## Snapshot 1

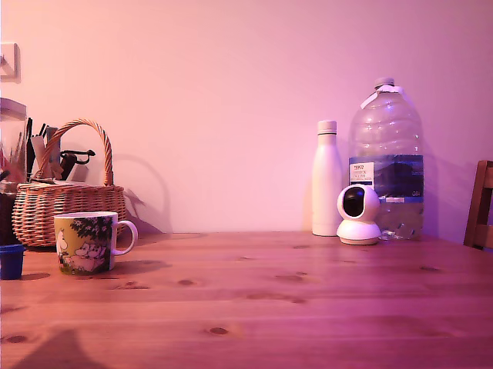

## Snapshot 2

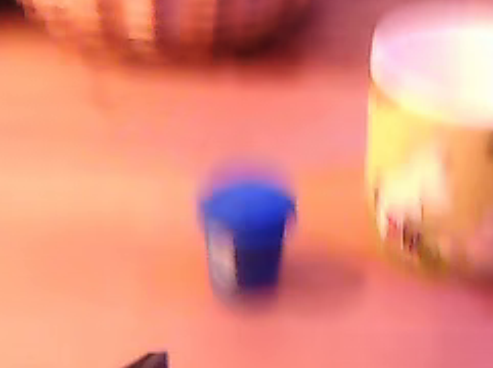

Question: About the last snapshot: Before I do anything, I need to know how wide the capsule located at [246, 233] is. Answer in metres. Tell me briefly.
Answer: In reality, the capsule located at [246, 233] is 0.029 m wide.

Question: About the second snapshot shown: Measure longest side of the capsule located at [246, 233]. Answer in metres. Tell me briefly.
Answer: Measured along its longest side, the capsule located at [246, 233] is about 0.045 m.

